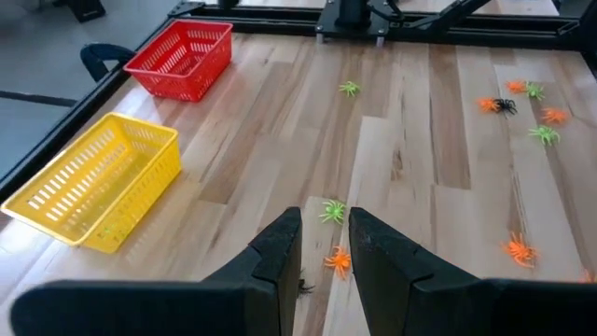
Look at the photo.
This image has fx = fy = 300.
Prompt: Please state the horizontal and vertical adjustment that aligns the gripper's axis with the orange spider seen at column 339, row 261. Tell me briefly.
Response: Go 2.7 centimetres right and 12.9 centimetres down.

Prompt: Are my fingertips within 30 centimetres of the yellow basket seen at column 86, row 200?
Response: no

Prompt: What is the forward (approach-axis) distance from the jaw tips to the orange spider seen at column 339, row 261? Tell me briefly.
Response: That'd be 15.1 centimetres.

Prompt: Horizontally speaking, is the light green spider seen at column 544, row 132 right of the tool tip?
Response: yes

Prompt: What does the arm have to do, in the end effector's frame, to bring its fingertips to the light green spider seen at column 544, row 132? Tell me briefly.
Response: It's 29.7 centimetres right, 2.8 centimetres down and 27.7 centimetres forward.

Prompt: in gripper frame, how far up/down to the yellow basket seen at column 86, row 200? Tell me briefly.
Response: Move 10.1 centimetres down.

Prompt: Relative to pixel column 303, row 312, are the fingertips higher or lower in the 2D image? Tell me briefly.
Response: The fingertips are higher in the 2D image.

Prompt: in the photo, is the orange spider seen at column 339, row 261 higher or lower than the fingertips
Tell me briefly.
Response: The orange spider seen at column 339, row 261 is lower in the photo.

